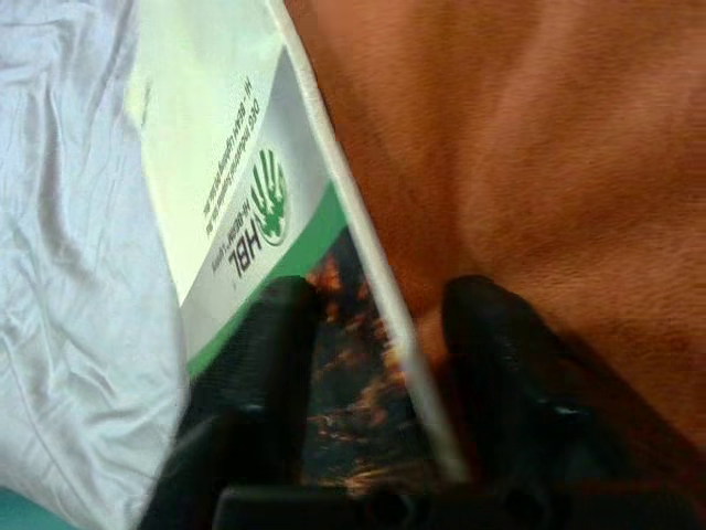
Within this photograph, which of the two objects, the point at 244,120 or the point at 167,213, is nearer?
the point at 244,120

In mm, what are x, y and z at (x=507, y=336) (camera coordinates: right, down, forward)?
(26, 12, 74)

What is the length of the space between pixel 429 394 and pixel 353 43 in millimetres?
90

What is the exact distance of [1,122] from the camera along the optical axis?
16.63 inches

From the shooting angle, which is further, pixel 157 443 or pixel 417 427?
pixel 157 443

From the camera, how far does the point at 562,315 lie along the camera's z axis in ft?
0.291

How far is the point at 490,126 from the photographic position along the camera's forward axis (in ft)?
0.330

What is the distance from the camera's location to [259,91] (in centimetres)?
12.6

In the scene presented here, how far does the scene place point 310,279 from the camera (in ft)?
0.376

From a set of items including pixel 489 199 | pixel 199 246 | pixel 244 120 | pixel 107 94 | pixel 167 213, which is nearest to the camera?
pixel 489 199

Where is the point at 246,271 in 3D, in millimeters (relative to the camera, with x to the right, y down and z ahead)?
(-35, 3, 147)

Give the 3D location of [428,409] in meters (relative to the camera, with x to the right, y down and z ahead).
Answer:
(0.014, 0.028, 0.084)

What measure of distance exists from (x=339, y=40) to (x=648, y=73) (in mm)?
74

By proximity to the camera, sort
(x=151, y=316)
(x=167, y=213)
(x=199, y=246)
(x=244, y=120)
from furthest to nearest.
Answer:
1. (x=151, y=316)
2. (x=167, y=213)
3. (x=199, y=246)
4. (x=244, y=120)

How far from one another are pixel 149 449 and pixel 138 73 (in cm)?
20.2

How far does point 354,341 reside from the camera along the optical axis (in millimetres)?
101

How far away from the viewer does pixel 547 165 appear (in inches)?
3.56

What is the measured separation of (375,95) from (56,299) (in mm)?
300

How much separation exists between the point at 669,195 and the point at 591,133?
0.018m

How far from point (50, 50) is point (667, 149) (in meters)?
0.488

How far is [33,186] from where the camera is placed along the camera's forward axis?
0.360 meters

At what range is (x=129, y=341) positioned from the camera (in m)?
0.264

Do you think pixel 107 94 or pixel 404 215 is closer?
pixel 404 215
